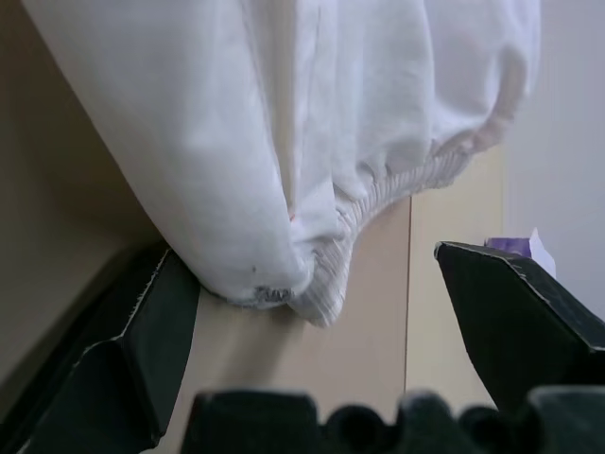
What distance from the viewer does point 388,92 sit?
0.343ft

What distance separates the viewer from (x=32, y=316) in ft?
0.219

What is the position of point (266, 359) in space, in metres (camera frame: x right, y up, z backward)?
(-0.010, -0.041, -0.115)

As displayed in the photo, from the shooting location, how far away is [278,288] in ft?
0.282

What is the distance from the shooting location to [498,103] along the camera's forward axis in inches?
6.04

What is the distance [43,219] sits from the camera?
67 mm

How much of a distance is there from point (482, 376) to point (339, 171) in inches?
2.25

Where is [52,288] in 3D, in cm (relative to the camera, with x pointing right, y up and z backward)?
(-4.6, -1.1, -6.9)

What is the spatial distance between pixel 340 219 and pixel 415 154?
0.047 m

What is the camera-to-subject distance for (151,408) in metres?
0.062

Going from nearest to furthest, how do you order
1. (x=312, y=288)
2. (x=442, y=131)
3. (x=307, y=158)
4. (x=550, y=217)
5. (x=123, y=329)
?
1. (x=123, y=329)
2. (x=307, y=158)
3. (x=312, y=288)
4. (x=442, y=131)
5. (x=550, y=217)

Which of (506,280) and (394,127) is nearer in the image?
(506,280)

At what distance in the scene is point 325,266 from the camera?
4.16 inches

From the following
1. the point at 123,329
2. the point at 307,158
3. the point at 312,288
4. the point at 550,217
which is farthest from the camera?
the point at 550,217

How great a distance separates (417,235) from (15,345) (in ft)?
0.720

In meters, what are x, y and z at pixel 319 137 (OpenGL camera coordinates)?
(0.005, 0.019, -0.082)

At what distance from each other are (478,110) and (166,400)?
0.144 meters

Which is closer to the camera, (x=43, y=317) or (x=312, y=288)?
(x=43, y=317)

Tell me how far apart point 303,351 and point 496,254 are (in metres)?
0.078

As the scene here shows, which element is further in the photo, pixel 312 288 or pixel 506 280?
pixel 312 288

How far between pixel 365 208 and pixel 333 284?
0.026 metres

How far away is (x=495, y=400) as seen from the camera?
0.074 meters

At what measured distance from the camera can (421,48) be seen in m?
0.104
